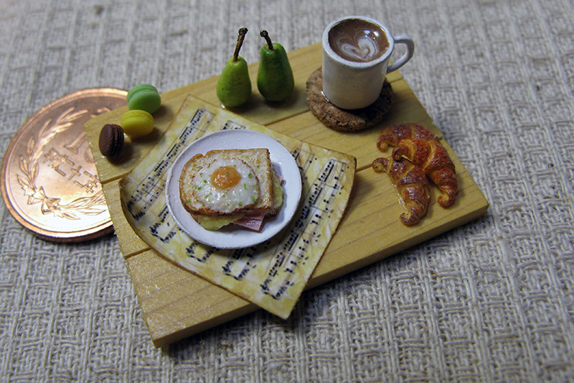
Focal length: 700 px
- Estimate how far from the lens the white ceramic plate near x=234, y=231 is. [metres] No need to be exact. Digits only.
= 0.09
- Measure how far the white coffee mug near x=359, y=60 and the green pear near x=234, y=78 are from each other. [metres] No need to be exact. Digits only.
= 0.02
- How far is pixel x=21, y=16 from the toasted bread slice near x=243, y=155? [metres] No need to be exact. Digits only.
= 0.06
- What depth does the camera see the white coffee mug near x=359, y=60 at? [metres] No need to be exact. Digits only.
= 0.09
